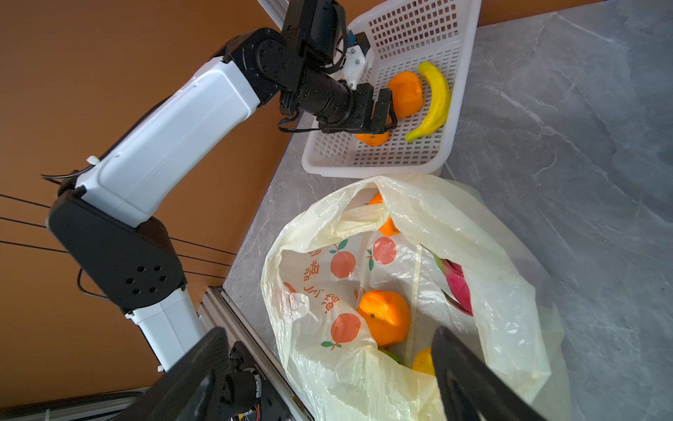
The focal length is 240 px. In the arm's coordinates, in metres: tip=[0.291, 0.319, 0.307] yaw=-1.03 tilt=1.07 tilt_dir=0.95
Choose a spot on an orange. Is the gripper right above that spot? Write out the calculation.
Orange: pixel (382, 309)
Going straight down, the gripper lands at: (462, 338)
Gap right in the picture ≈ -0.085 m
Gap up in the picture ≈ 0.033 m
Picture right, in the arm's axes = (cos(yaw), sin(yaw)) = (cos(-1.03), sin(-1.03)) = (0.515, -0.857)
Picture up, in the arm's axes = (-sin(yaw), cos(yaw)) = (0.857, 0.515)
Move = gap right · picture right + gap up · picture up = -0.085 · (0.515, -0.857) + 0.033 · (0.857, 0.515) = (-0.015, 0.090) m
New position = tip + move = (0.291, 0.319) + (-0.015, 0.090) = (0.276, 0.409) m
Length of the move = √((-0.015)² + 0.090²) = 0.091 m
Lined up (within 0.02 m)? 0.091 ≥ 0.02, so no
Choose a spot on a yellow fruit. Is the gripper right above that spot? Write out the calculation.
Yellow fruit: pixel (433, 121)
Going straight down, the gripper lands at: (462, 338)
Gap right in the picture ≈ 0.028 m (as if seen from straight overhead; perspective puts the point's pixel left of the landing spot)
Gap up in the picture ≈ 0.307 m
Picture right, in the arm's axes = (cos(yaw), sin(yaw)) = (cos(-1.03), sin(-1.03)) = (0.515, -0.857)
Picture up, in the arm's axes = (-sin(yaw), cos(yaw)) = (0.857, 0.515)
Move = gap right · picture right + gap up · picture up = 0.028 · (0.515, -0.857) + 0.307 · (0.857, 0.515) = (0.278, 0.134) m
New position = tip + move = (0.291, 0.319) + (0.278, 0.134) = (0.569, 0.453) m
Length of the move = √(0.278² + 0.134²) = 0.309 m
Lined up (within 0.02 m)? 0.309 ≥ 0.02, so no
